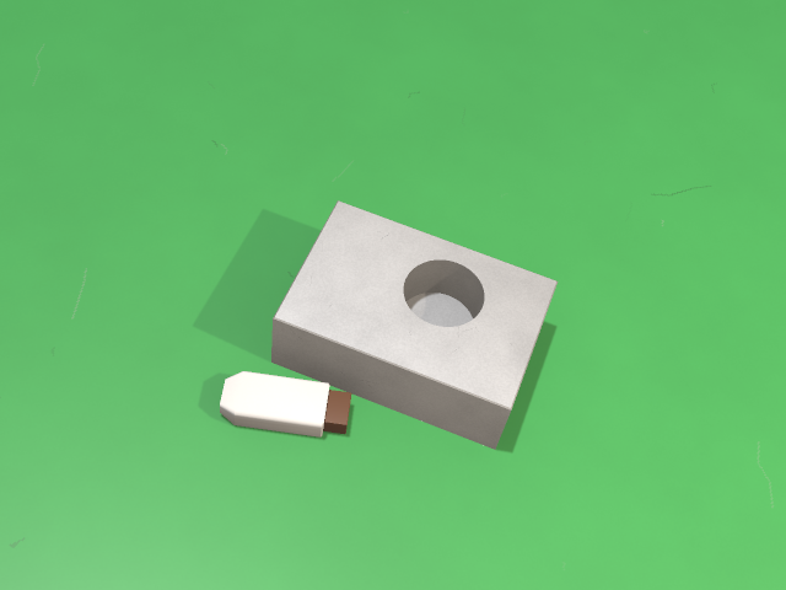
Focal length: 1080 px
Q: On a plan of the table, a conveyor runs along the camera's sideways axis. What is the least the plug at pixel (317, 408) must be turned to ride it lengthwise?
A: 6°
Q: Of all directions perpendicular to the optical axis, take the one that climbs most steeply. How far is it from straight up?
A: 54°
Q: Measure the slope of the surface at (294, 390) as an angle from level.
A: 0°
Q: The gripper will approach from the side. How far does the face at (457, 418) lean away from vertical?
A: 0°
